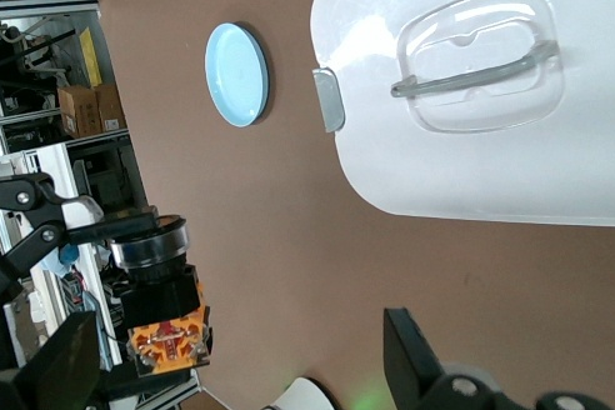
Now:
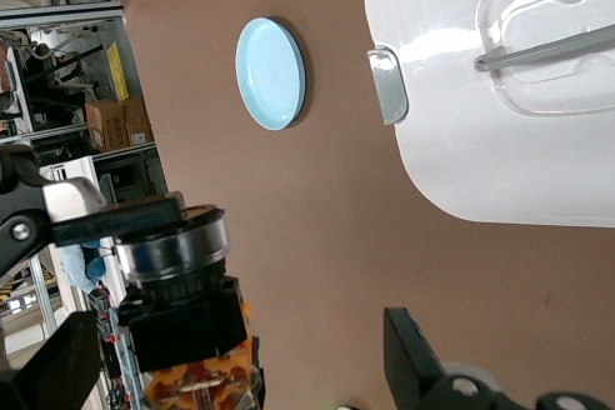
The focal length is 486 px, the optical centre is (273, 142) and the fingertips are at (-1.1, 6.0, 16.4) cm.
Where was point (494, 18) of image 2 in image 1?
[408, 50]
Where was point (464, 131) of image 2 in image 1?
[387, 141]
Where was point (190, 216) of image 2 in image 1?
[162, 224]
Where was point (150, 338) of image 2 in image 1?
[135, 306]
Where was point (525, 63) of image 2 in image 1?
[429, 91]
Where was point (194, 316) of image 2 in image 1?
[164, 292]
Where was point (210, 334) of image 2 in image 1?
[175, 303]
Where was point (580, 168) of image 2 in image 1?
[470, 174]
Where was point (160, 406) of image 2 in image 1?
[141, 351]
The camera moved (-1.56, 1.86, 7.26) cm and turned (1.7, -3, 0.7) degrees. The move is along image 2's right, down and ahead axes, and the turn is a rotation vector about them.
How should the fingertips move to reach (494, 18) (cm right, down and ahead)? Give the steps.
Same point in image 1: (408, 50)
Lens distortion: small
Corrected for the turn = (408, 50) rotated by (-1.7, 3, -0.7) degrees = (434, 62)
Shift in x = 434 - 494 = -60 px
Pixels from centre = 434 - 273 = 161 px
Depth = (focal length · move right - pixels from centre · move ahead) / shift = (486 · (-1.56) - 161 · 7.26) / (-60) = (-758.16 - 1168.86) / (-60) = -1927.02 / (-60) = 32.1 cm
Right of the camera ≈ 14.8 cm
Down from the camera ≈ -8.3 cm
From the fingertips = (right, down, depth) - fingertips = (14.8, -8.3, 32.1) - (-1.1, 6.0, 16.4) = (15.9, -14.3, 15.7) cm
Between the fingers? no
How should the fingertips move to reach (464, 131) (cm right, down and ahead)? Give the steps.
Same point in image 1: (387, 141)
Lens distortion: small
Corrected for the turn = (387, 141) rotated by (-1.7, 3, -0.7) degrees = (414, 154)
Shift in x = 414 - 464 = -50 px
Pixels from centre = 414 - 273 = 141 px
Depth = (focal length · move right - pixels from centre · move ahead) / shift = (486 · (-1.56) - 141 · 7.26) / (-50) = (-758.16 - 1023.66) / (-50) = -1781.82 / (-50) = 35.6 cm
Right of the camera = (x - centre x) · depth / focal length = (464 - 273) · 35.6 / 486 = 14.0 cm
Down from the camera = (y - centre y) · depth / focal length = (131 - 142) · 35.6 / 486 = -0.8 cm
From the fingertips = (right, down, depth) - fingertips = (14.0, -0.8, 35.6) - (-1.1, 6.0, 16.4) = (15.1, -6.8, 19.2) cm
Between the fingers? no
